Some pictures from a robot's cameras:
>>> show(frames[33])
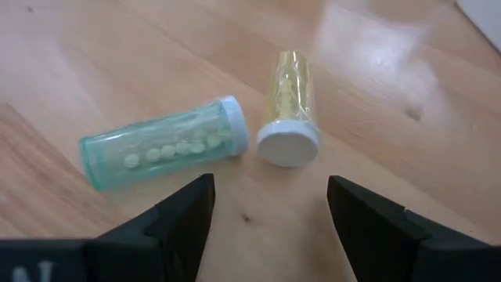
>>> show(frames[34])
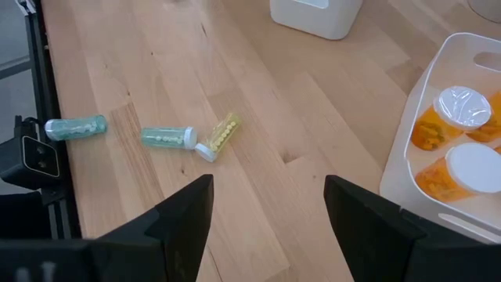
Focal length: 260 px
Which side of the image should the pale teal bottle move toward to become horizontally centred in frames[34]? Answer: Right
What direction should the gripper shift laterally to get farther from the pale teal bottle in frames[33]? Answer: Right
